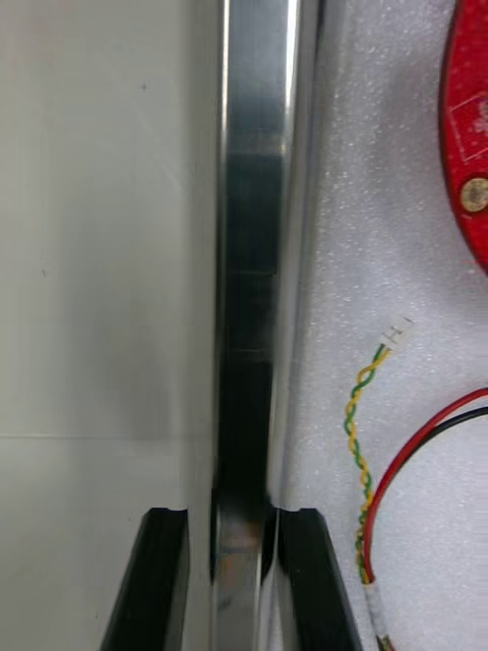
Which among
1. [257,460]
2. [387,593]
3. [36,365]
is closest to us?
[257,460]

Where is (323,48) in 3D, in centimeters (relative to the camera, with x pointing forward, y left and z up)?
(7.8, -1.7, 5.4)

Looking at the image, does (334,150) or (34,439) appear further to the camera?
(34,439)

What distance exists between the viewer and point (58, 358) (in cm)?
10.4

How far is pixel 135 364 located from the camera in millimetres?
104

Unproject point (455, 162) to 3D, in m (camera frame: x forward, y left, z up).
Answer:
(0.071, -0.039, 0.029)

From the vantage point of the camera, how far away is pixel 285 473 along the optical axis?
11.1 cm

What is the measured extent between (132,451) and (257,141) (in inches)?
3.47

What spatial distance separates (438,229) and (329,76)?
4.0cm

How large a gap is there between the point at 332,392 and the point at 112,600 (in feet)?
0.360

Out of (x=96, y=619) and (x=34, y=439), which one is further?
(x=96, y=619)

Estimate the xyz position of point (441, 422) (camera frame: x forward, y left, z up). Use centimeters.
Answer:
(10.5, -5.5, -2.6)

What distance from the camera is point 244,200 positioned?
68mm

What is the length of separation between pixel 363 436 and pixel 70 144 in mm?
100

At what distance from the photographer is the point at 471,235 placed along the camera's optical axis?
0.075m

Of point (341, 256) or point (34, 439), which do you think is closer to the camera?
point (341, 256)

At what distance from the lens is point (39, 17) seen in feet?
0.257

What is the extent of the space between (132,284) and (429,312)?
71 mm

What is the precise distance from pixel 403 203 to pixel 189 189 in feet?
0.154

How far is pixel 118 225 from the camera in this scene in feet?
0.302

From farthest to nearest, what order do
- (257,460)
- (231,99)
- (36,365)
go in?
1. (36,365)
2. (257,460)
3. (231,99)

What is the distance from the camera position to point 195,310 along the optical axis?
0.324 ft

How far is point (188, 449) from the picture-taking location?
0.371ft
